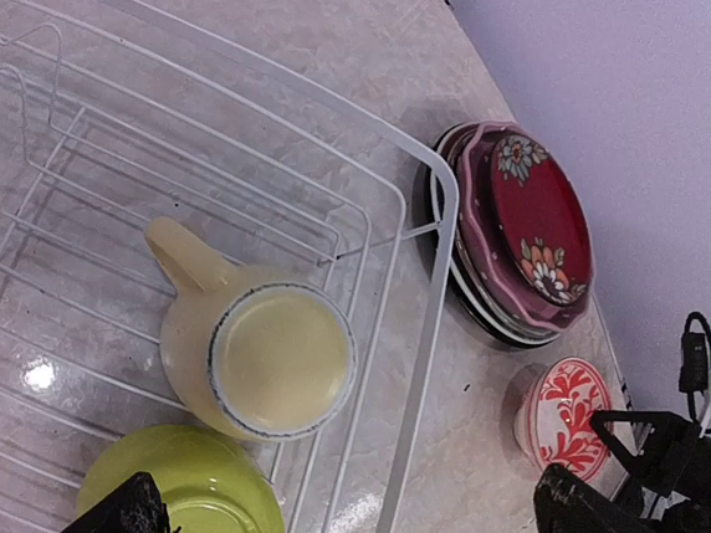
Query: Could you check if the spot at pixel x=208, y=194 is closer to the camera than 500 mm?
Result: Yes.
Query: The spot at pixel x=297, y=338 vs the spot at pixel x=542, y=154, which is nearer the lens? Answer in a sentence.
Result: The spot at pixel x=297, y=338 is nearer.
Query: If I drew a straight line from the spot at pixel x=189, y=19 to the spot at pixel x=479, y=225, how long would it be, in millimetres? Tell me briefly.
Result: About 287 mm.
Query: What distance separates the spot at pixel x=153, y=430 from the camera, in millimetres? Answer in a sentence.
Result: That's 193 mm.
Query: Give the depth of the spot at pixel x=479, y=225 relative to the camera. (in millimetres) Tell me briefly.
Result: Roughly 319 mm.
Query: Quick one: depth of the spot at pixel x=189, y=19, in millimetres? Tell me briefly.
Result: Roughly 306 mm from the viewpoint.
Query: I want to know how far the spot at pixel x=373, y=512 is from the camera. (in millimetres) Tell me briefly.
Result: Somewhere near 279 mm.
